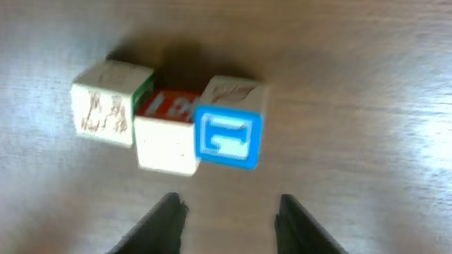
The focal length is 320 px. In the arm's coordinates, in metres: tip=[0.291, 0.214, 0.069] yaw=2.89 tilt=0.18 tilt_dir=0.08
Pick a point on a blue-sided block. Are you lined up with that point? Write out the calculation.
Blue-sided block: at (228, 127)
Spot straight below the gripper: (247, 121)
Offset right in the picture ≈ -0.008 m
Offset up in the picture ≈ -0.004 m
Picture right, in the arm's axes = (cos(yaw), sin(yaw)) = (cos(2.89), sin(2.89)) = (-0.969, 0.249)
Picture up, in the arm's axes = (-sin(yaw), cos(yaw)) = (-0.249, -0.969)
Move = offset right · picture right + offset up · picture up = -0.008 · (-0.969, 0.249) + (-0.004) · (-0.249, -0.969) = (0.009, 0.002) m
Target = tip + move = (0.291, 0.214) + (0.009, 0.002) = (0.300, 0.216) m
Length of the move = √(0.009² + 0.002²) = 0.009 m
Lined up (within 0.02 m)? 0.009 < 0.02, so yes
